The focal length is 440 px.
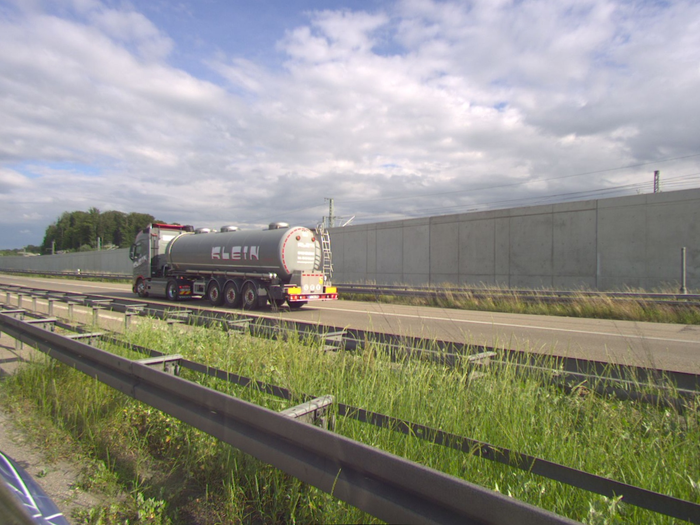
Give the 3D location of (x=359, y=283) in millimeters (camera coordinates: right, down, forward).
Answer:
(324, 694, 15140)

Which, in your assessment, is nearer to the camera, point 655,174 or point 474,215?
point 474,215

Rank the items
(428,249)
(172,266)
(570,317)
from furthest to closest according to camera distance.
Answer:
(428,249)
(172,266)
(570,317)

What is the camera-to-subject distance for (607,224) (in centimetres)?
2137

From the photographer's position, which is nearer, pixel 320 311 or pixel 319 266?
pixel 319 266

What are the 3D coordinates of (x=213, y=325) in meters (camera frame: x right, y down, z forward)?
(-2.07, 0.93, 6.69)

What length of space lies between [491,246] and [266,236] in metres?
14.5

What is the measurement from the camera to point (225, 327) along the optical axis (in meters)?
6.48

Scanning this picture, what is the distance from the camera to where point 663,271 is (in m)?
19.7

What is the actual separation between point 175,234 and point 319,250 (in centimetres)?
1085

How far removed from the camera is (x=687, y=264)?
1913cm

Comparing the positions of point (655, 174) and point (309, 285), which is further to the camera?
point (655, 174)

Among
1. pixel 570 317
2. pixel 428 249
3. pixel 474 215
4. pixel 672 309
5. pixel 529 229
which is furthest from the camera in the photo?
pixel 428 249

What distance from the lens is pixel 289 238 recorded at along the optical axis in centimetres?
1583

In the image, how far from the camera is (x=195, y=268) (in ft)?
67.1

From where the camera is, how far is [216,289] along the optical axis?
20006mm

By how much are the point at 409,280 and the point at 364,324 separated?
1683 centimetres

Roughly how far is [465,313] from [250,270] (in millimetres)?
8880

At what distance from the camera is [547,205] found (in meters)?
23.4

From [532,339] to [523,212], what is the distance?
1605 cm

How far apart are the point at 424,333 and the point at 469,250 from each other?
55.4 feet

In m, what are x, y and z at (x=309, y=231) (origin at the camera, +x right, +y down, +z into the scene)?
(-1.40, -1.06, 15.30)

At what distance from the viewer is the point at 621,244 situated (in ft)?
68.6
